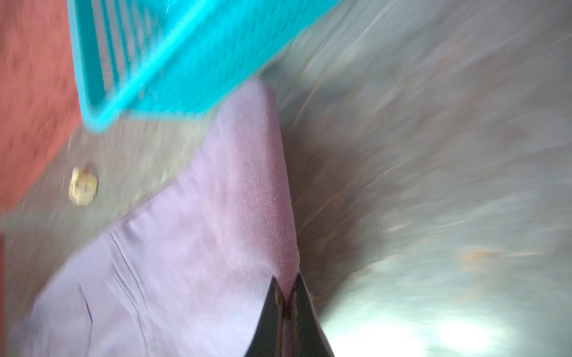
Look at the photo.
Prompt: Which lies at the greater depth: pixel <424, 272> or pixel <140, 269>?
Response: pixel <140, 269>

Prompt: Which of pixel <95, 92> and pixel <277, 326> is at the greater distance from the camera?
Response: pixel <95, 92>

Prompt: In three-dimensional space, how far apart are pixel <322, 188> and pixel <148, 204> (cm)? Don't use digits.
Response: twenty-five centimetres

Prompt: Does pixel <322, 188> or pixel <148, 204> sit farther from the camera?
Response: pixel <148, 204>

